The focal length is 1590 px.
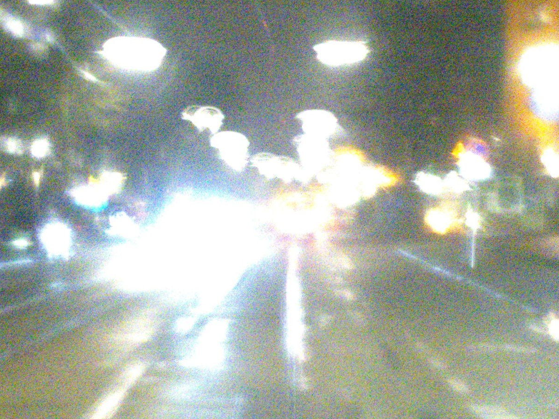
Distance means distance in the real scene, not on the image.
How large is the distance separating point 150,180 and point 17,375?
57.3m

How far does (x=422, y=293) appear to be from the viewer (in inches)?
1585

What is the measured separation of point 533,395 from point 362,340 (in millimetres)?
5801

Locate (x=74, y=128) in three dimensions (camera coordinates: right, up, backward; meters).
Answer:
(-8.64, 3.42, -67.39)

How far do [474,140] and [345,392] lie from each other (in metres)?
26.7

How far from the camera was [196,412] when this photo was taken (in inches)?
505

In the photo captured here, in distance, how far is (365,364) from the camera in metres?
17.0

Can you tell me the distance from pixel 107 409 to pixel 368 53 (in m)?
52.7

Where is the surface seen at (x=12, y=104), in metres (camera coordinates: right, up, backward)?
(-8.15, 3.17, -48.75)

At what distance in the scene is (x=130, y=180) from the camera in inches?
2860

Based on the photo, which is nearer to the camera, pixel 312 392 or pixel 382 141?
pixel 312 392

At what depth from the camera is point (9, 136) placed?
49630mm

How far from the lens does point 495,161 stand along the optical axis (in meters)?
40.1

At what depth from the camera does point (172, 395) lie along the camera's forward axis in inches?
551

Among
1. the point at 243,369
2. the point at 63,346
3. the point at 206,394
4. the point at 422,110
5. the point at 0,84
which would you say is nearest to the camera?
the point at 206,394

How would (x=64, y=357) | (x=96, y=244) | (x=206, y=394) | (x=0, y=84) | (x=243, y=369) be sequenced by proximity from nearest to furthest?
(x=206, y=394) < (x=243, y=369) < (x=64, y=357) < (x=0, y=84) < (x=96, y=244)

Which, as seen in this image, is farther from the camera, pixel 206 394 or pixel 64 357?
pixel 64 357

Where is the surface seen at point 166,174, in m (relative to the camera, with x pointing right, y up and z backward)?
(-5.16, 1.57, -72.83)

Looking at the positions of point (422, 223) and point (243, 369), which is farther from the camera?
point (422, 223)

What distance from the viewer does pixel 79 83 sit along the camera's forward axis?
218 feet

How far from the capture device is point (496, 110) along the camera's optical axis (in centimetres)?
3998

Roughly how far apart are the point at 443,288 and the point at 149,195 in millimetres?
34270

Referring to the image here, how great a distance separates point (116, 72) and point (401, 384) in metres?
54.7
